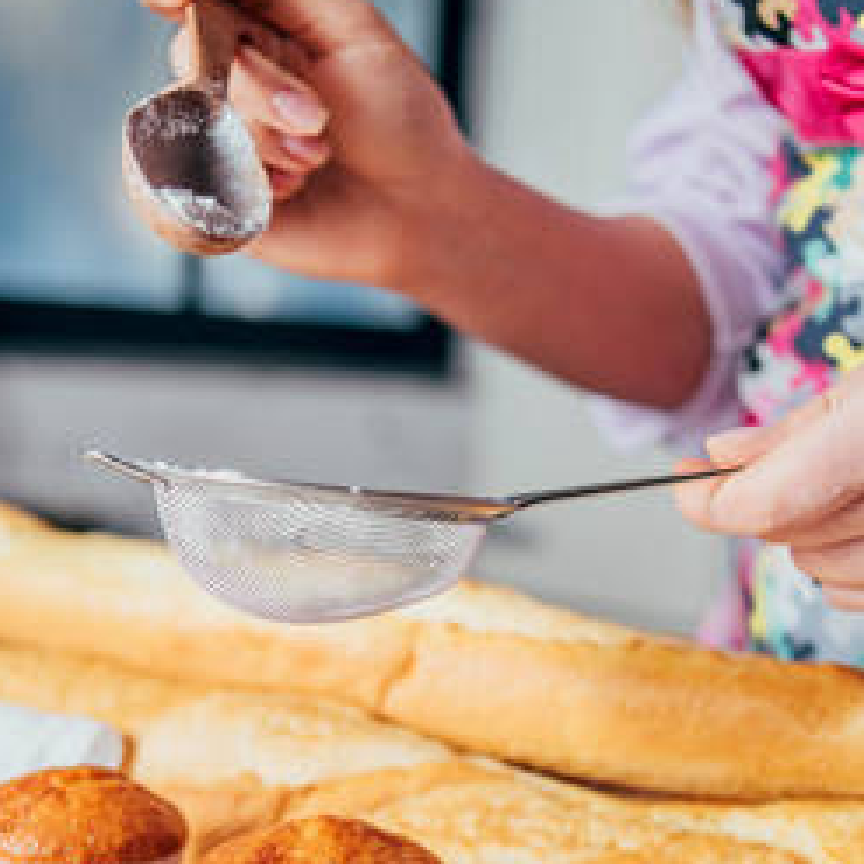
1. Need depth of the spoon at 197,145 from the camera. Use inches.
Estimated at 25.2 in.
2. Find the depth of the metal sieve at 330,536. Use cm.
Somewhere near 59.8 cm.
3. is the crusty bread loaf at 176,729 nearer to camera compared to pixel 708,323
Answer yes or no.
yes
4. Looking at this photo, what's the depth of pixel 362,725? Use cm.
Approximately 69.4 cm.
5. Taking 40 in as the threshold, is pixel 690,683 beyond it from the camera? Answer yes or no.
no
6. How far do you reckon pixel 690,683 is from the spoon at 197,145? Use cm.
I'd say 19.7 cm.
